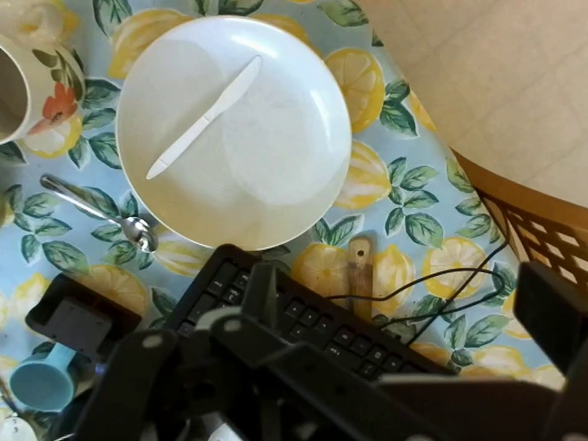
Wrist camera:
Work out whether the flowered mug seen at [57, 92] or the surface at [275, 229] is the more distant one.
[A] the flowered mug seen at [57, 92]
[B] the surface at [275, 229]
B
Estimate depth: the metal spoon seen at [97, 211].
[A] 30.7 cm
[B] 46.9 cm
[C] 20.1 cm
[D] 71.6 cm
B
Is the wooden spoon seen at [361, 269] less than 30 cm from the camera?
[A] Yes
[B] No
B
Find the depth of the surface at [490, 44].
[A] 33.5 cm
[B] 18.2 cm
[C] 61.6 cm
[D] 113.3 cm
D
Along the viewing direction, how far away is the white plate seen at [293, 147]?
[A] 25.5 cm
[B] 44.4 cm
B
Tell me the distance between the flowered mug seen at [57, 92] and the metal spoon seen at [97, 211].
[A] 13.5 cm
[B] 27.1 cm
A
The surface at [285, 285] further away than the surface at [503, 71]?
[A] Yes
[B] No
B
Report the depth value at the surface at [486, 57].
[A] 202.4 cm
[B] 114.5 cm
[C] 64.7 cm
B
